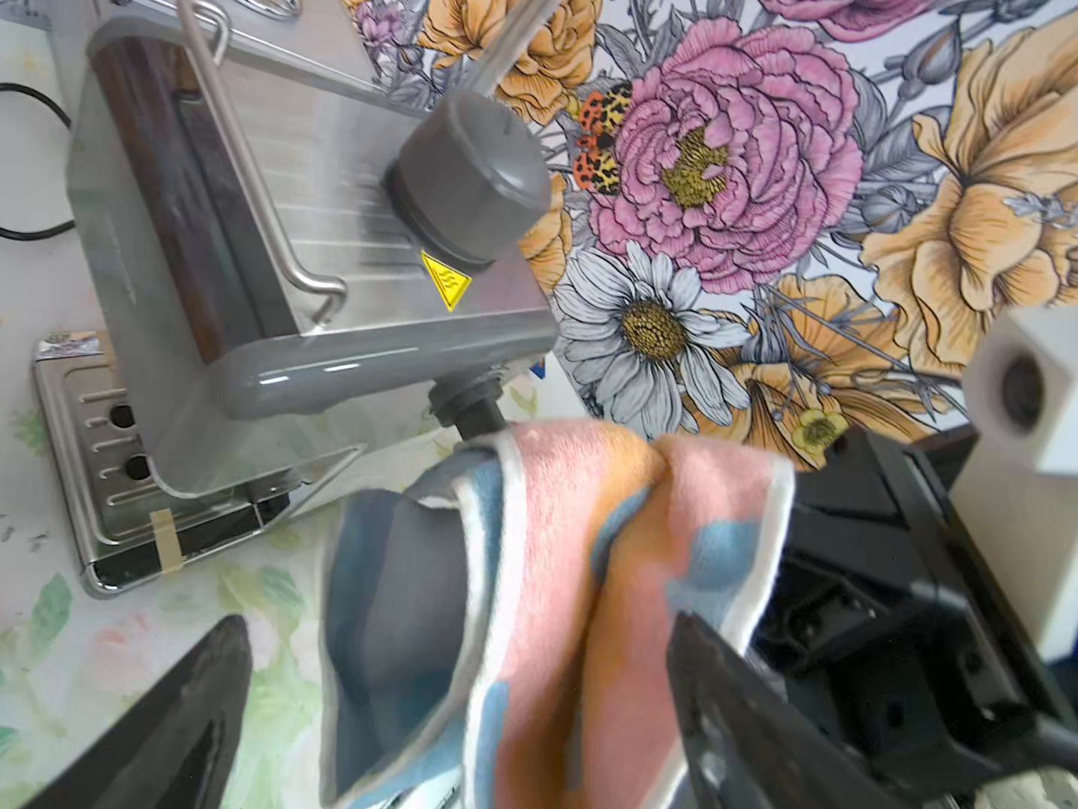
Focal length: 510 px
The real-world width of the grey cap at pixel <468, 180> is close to 7 cm.
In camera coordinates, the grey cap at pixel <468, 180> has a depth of 23 cm.
